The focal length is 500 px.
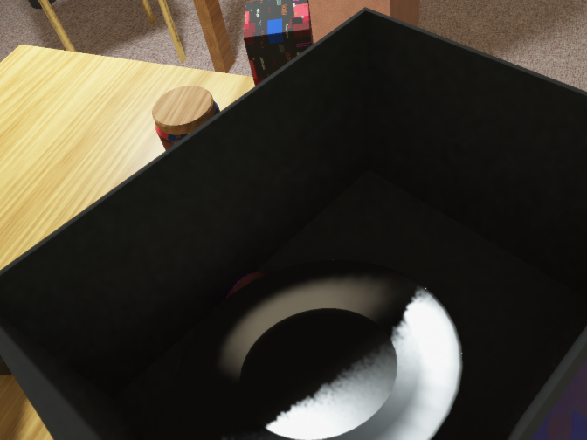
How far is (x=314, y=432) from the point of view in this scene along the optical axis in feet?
1.173

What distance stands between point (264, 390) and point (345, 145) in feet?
0.938

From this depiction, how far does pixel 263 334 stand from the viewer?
17.61 inches

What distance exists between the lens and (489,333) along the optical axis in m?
0.483

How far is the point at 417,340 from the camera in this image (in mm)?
397

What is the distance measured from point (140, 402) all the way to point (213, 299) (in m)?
0.122

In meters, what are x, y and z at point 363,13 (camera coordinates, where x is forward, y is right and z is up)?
(0.460, 0.065, 0.191)

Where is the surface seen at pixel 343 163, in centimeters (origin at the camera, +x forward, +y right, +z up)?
(57.8, 5.8, 6.6)

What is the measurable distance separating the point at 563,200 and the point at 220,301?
0.350 meters

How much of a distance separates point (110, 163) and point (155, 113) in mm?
163

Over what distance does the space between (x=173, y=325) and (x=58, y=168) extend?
355 mm

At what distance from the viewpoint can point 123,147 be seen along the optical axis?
727mm

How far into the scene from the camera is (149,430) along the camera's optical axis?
47.1 cm

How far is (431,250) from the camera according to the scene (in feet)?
1.797

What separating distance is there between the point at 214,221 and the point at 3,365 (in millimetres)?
272

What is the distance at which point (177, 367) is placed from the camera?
19.91 inches

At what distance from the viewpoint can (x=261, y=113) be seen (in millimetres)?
431

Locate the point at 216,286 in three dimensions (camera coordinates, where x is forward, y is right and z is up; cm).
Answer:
(52.1, -8.1, -7.0)

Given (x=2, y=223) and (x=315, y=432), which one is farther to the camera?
(x=2, y=223)
